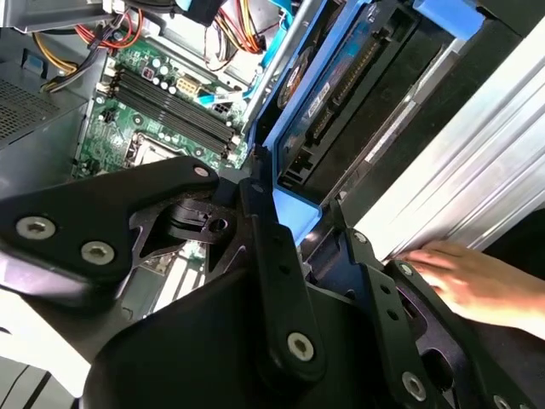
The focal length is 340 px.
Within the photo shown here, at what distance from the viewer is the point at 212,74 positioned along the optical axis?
1.153 ft

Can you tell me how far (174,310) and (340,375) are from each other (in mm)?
37

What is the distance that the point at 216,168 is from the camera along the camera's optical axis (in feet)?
1.32

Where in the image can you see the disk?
(335,94)

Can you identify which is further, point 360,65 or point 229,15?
point 229,15

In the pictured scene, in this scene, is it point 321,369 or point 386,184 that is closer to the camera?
point 321,369

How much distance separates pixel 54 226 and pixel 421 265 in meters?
0.44

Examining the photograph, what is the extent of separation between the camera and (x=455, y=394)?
85 millimetres

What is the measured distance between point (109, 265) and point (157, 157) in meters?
0.35

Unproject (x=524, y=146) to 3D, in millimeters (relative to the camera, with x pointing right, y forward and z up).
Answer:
(284, 374, 63)

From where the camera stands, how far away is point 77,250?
0.06 m

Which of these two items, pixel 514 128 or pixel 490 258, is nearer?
pixel 514 128

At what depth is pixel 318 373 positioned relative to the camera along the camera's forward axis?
6.0 centimetres

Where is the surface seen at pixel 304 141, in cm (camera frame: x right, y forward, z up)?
(1.3, 12.7, 2.3)

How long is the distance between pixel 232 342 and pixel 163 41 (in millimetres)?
347

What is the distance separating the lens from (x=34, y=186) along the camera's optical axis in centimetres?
35.5

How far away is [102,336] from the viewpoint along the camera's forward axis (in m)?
0.06

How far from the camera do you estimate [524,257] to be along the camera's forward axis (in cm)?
44.4
